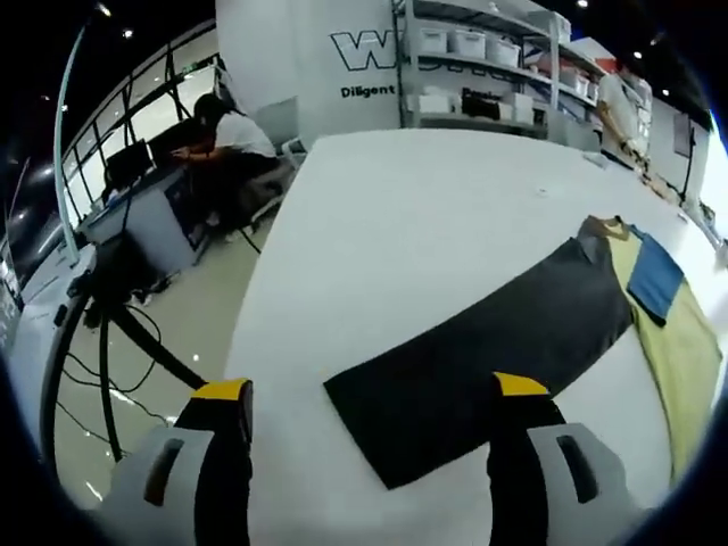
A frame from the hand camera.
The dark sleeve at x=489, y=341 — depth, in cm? 16.7 centimetres or so.
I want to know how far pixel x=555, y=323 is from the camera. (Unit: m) Depth: 0.166 metres.
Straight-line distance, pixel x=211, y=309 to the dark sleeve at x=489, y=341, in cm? ~149.1 centimetres
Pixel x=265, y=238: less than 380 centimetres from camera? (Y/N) Y.
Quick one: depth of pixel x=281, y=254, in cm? Depth: 27.7 centimetres.
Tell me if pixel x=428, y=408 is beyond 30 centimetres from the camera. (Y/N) N.
